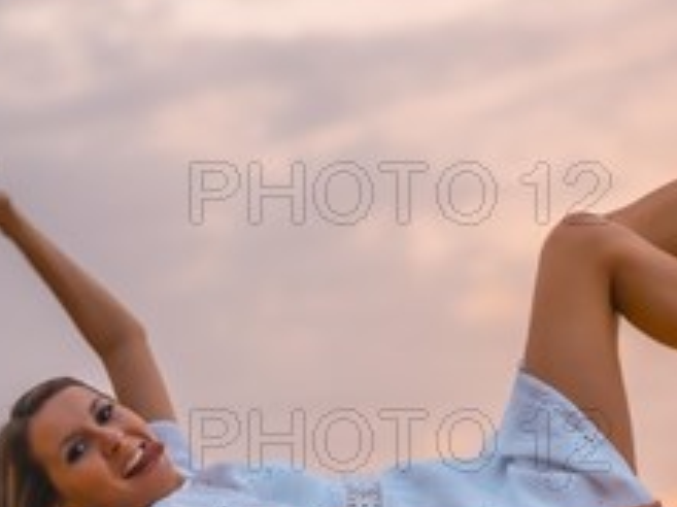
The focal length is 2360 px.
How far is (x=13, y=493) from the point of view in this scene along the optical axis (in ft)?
17.0

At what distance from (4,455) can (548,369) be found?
4.01 feet

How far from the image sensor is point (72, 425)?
519 centimetres

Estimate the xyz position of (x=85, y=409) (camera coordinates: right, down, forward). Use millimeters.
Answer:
(-556, 344, 5231)

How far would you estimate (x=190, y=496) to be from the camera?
507cm

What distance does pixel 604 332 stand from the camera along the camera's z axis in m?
5.23

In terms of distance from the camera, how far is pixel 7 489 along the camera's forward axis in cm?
520

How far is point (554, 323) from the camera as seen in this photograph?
17.2 feet

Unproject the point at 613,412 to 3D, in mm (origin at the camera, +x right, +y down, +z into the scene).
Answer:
(621, 360, 5299)

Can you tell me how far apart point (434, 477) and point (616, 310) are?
0.57 m

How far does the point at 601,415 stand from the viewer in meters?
5.30

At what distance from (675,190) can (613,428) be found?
598 mm

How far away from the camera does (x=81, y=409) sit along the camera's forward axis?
17.2 feet

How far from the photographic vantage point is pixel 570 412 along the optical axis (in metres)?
5.29

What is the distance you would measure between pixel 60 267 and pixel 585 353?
143 centimetres

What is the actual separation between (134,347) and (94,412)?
70cm

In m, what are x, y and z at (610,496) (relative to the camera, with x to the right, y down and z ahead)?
(0.61, 0.54, 5.26)
